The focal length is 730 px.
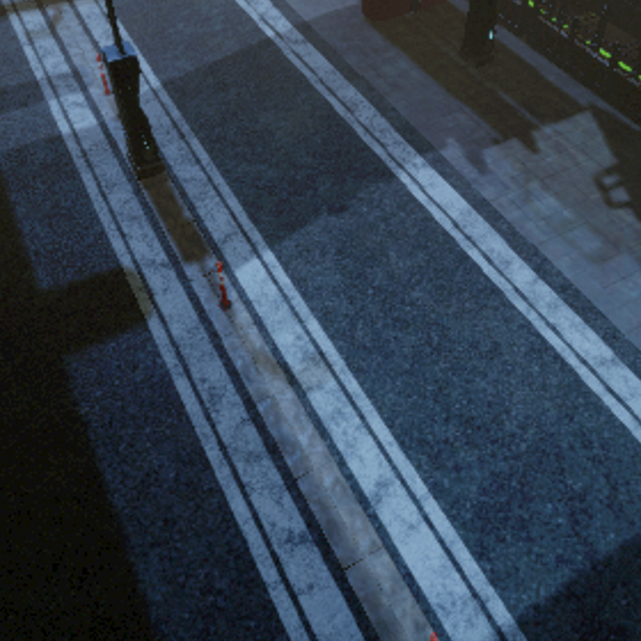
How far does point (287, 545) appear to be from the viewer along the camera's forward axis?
30.4 ft

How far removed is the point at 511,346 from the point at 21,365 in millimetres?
7062

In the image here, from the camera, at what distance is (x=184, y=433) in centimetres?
1021

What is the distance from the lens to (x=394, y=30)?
16.3m

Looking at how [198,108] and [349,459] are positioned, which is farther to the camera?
[198,108]

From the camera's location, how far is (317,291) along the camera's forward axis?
1159 centimetres

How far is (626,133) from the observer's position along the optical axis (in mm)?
13755

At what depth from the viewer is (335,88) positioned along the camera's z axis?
14.9 metres

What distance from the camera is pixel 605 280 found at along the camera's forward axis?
11.5 meters

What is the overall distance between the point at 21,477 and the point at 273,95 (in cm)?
867

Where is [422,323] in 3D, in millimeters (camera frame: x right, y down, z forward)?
(1559, -18, 11150)

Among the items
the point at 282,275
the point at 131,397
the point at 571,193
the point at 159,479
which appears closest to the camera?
the point at 159,479

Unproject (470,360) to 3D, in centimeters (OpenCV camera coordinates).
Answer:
(219, 51, 1073)

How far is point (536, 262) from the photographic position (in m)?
11.8

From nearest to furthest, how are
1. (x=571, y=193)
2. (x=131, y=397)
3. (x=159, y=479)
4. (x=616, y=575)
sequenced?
(x=616, y=575)
(x=159, y=479)
(x=131, y=397)
(x=571, y=193)

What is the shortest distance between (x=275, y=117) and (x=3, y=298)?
6.02 metres

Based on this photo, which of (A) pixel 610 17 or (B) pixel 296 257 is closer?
(B) pixel 296 257

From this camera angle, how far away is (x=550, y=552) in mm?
9086

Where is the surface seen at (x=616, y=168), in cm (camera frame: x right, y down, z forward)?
(557, -289, 1315)

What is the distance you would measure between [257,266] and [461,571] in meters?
5.46

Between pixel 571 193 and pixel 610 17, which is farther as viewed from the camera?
pixel 610 17

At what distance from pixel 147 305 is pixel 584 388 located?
259 inches

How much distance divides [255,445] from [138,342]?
247cm
